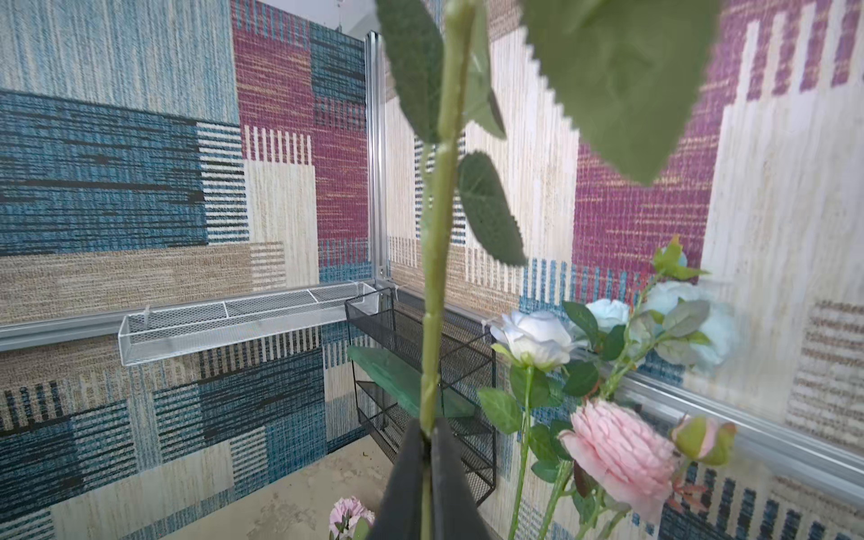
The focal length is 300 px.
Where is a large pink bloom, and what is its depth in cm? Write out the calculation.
Position in the image: (616, 447)
Opposite edges: (601, 486), (649, 425)
Size in the image = sqrt((649 - 601)**2 + (486 - 425)**2) = 78 px
Actual size ~ 4.9 cm
Depth = focal length * actual size / size in the image = 300 * 4.9 / 78 = 18.8 cm
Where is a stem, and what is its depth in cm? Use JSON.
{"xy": [529, 370], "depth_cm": 31.5}
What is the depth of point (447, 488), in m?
0.067
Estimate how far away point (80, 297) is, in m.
0.500
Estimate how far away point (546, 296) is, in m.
0.457
